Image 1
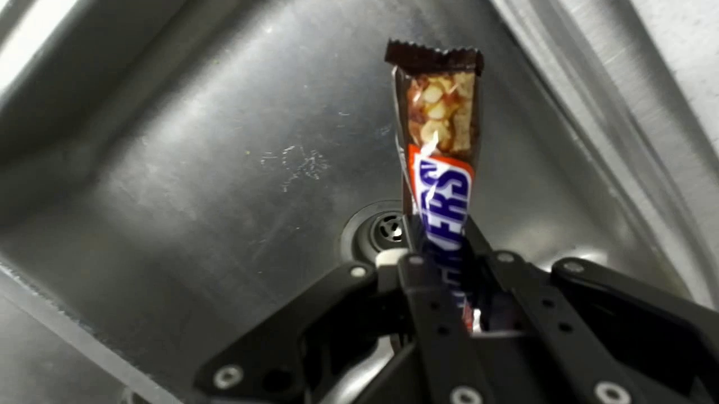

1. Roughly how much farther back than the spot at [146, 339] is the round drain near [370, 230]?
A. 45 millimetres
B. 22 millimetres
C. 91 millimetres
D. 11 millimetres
C. 91 millimetres
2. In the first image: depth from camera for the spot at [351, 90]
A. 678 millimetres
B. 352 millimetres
B. 352 millimetres
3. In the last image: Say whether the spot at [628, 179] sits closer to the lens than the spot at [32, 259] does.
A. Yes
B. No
A. Yes
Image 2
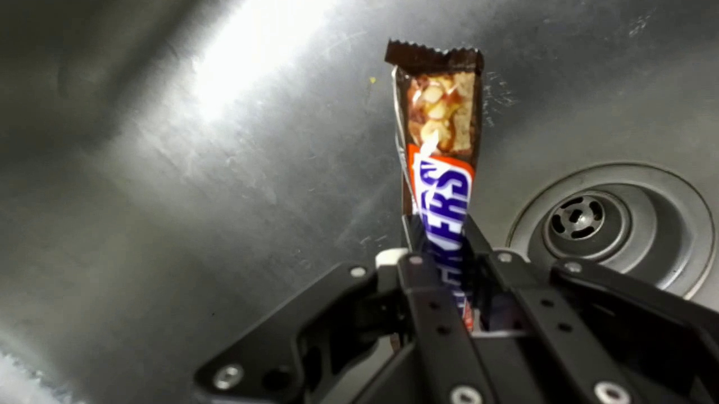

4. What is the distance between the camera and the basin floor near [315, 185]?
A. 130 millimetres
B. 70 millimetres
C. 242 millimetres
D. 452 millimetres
C. 242 millimetres
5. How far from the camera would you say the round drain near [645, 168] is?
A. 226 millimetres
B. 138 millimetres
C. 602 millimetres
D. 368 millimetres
A. 226 millimetres
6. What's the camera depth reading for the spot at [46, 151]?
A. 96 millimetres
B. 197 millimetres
B. 197 millimetres
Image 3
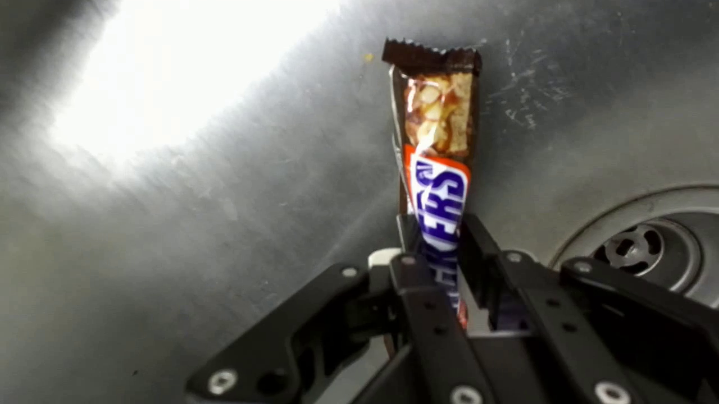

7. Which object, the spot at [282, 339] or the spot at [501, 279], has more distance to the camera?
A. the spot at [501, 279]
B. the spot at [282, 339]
A. the spot at [501, 279]
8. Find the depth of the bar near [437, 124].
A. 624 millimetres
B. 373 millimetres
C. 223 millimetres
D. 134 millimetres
D. 134 millimetres
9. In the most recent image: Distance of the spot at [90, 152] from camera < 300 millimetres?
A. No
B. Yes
B. Yes
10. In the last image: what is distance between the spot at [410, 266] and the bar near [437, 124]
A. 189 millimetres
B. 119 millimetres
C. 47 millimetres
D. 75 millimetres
C. 47 millimetres
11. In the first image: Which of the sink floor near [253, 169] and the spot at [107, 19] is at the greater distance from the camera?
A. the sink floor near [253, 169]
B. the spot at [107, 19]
A. the sink floor near [253, 169]
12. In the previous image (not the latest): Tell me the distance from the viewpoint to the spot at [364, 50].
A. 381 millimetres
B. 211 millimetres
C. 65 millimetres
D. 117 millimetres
B. 211 millimetres
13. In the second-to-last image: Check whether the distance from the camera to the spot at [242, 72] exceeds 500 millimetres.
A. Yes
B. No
B. No
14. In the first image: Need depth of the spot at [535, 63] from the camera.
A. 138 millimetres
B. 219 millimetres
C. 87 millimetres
B. 219 millimetres
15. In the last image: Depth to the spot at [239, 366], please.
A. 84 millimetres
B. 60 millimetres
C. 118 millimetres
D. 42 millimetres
A. 84 millimetres
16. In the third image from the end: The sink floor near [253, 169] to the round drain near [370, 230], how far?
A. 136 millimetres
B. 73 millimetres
A. 136 millimetres
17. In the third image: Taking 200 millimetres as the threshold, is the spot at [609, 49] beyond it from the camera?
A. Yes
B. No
B. No
